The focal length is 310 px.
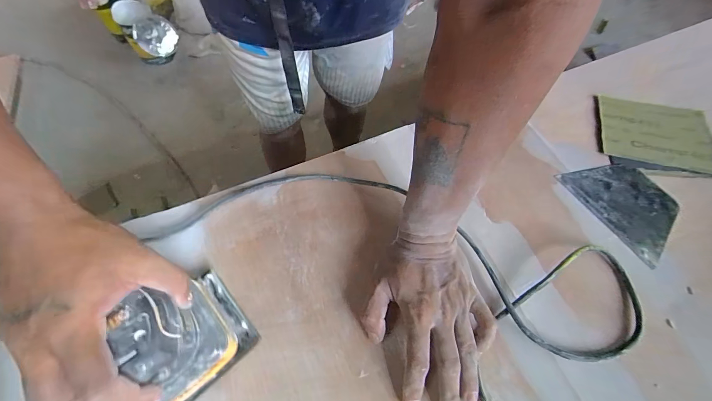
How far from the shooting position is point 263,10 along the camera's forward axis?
451mm

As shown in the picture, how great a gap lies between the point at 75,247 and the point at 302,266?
0.208 meters

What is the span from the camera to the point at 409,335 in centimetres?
30.1

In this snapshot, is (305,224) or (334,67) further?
(334,67)

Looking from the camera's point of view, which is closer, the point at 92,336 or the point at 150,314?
the point at 92,336

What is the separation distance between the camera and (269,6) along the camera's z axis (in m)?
0.444

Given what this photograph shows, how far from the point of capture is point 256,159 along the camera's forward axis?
1.174 metres

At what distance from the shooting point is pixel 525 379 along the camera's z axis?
1.015ft

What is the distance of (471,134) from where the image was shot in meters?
0.227

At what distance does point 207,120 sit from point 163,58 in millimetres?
406

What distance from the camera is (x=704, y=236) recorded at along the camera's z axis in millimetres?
446

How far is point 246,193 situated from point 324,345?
216 mm

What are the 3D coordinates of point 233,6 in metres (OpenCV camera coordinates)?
(-0.182, -0.287, 0.459)

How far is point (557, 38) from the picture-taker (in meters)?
0.170

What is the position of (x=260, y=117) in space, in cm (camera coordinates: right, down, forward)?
(-20.0, -17.4, 64.7)

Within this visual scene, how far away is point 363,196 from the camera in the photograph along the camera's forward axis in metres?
0.411

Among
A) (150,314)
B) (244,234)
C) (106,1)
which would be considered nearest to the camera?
(150,314)

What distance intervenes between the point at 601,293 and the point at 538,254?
0.235 ft

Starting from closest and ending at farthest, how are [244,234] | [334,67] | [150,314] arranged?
1. [150,314]
2. [244,234]
3. [334,67]

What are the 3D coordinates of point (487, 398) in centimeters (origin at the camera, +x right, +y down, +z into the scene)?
(12.7, 19.3, 30.1)

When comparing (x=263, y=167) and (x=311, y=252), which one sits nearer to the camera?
(x=311, y=252)

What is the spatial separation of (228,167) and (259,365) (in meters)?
0.977

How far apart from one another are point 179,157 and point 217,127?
187mm
